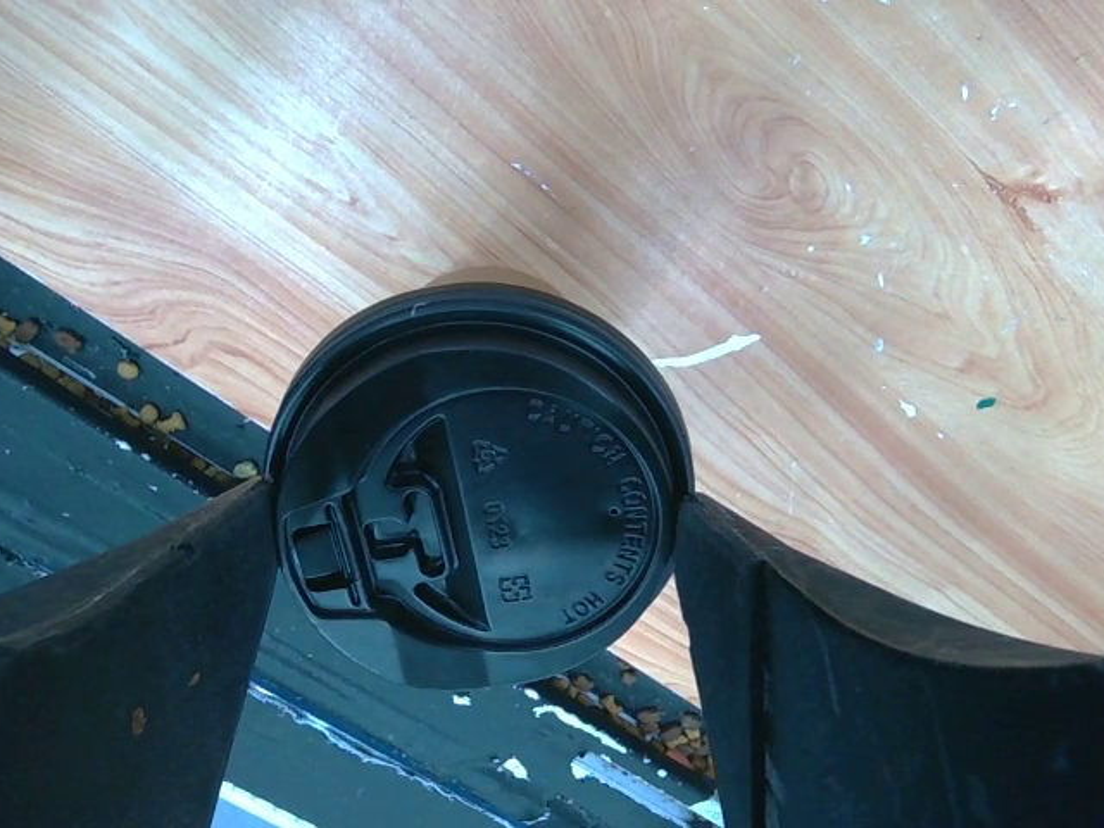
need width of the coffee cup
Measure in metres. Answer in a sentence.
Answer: Side to side, the width of the coffee cup is about 0.08m.
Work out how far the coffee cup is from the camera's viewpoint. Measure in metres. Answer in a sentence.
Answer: The photo places the coffee cup at a depth of 0.14m.
